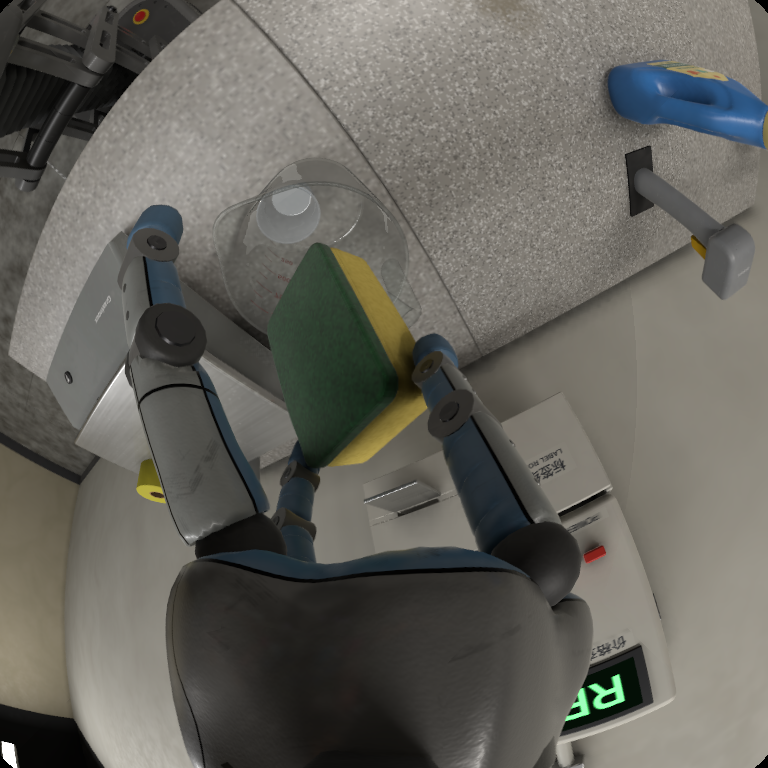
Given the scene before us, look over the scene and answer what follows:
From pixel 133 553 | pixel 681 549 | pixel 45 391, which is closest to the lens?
pixel 681 549

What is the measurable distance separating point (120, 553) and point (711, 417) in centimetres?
186.2

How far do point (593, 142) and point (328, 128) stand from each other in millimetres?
305

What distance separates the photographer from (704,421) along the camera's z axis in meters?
0.280

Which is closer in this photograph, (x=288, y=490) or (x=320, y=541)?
(x=288, y=490)

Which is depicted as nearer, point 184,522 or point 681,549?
point 184,522

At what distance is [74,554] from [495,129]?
326.4 cm

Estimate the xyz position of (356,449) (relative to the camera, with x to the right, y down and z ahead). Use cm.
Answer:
(-1.2, 2.8, 13.4)

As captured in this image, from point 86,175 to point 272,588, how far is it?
39.7cm

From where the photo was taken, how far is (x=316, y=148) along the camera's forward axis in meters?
0.237

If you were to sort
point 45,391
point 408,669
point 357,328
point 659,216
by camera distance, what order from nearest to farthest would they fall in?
point 408,669 → point 357,328 → point 659,216 → point 45,391

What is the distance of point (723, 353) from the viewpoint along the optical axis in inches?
11.41

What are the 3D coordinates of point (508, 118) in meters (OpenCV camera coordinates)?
(0.126, -0.269, 0.231)

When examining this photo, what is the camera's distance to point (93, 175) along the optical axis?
17.8cm

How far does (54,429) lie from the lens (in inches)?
61.28

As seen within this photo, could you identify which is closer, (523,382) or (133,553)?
(523,382)

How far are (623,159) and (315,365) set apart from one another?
0.459 m

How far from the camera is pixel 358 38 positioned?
6.24 inches

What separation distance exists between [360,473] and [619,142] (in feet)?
2.103

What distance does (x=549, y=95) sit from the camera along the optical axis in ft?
0.679

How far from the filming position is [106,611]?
2.691 ft

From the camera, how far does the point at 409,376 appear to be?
0.114 metres

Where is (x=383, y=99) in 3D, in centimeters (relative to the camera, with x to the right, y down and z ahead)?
(0.0, -25.5, 21.0)
